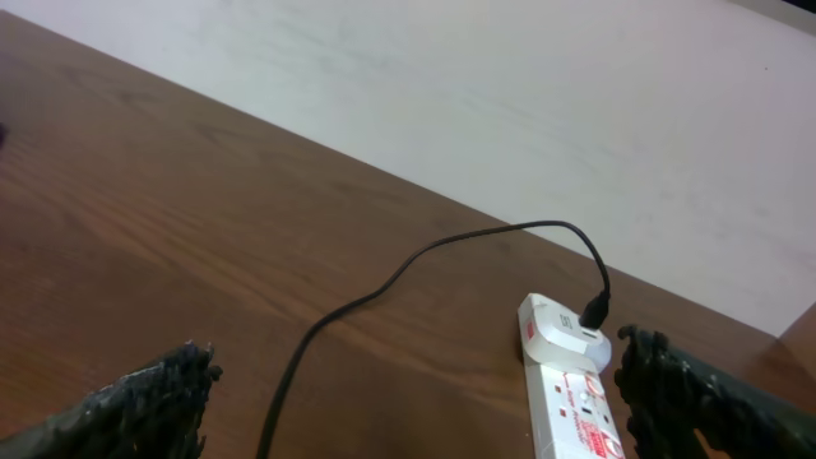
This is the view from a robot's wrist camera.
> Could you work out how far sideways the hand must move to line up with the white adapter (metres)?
The side offset from the fingertips to the white adapter works out to 0.129 meters to the right.
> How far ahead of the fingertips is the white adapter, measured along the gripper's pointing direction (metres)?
Measured along the approach axis, the fingertips are short of the white adapter by 0.188 meters.
